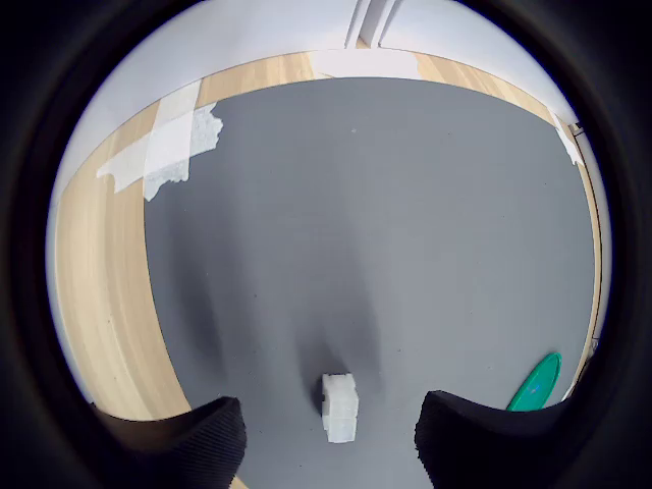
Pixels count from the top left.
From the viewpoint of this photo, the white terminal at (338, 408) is 3 inches away.
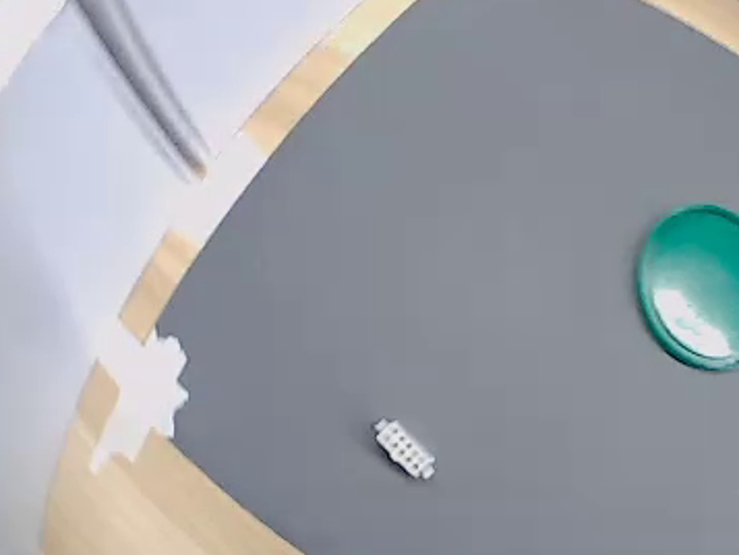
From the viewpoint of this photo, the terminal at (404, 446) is 9 inches away.
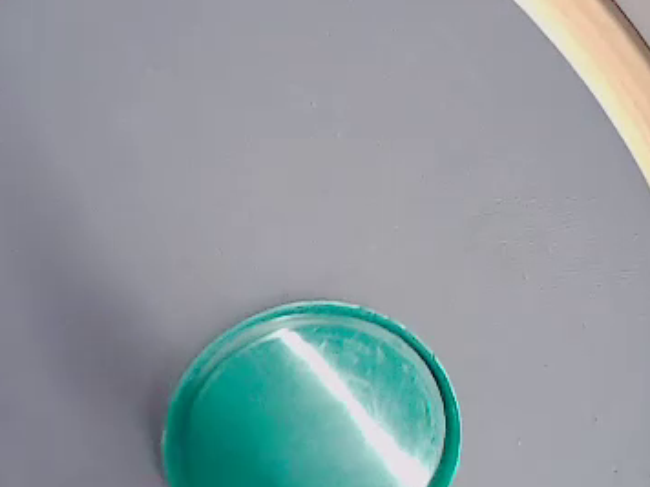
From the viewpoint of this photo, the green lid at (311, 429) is 5 inches away.
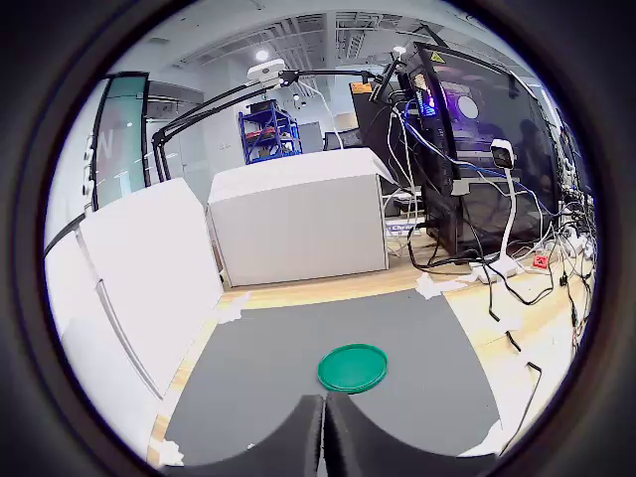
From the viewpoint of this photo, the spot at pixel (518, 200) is 18 inches away.
